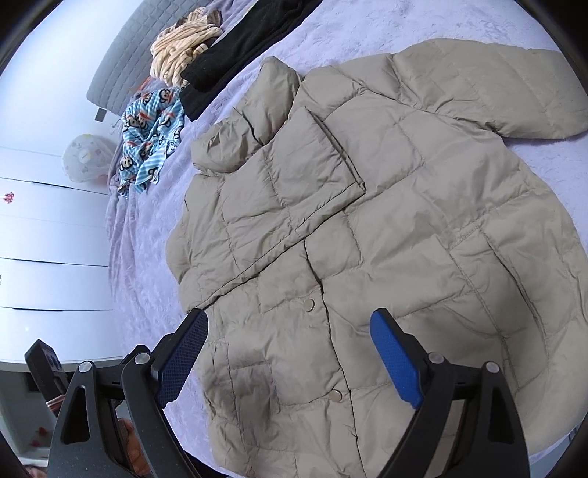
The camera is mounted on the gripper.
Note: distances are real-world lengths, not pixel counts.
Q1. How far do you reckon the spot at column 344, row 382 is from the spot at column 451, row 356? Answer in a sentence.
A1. In the real scene, the spot at column 344, row 382 and the spot at column 451, row 356 are separated by 10.8 centimeters, point to point.

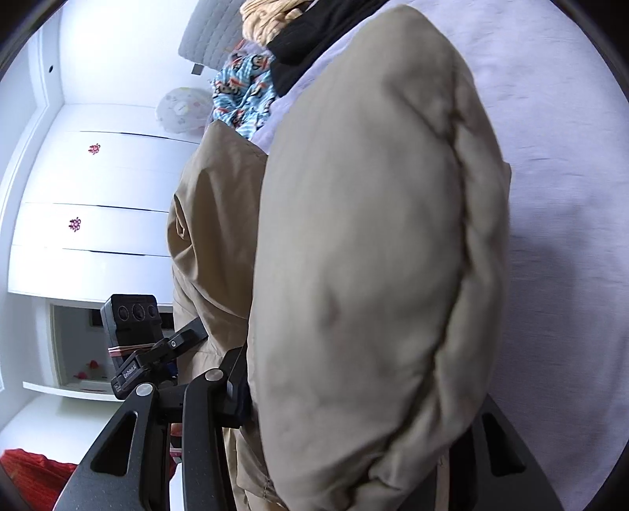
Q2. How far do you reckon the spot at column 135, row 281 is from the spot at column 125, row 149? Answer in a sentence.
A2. In the real scene, the spot at column 135, row 281 and the spot at column 125, row 149 are separated by 119.5 centimeters, point to point.

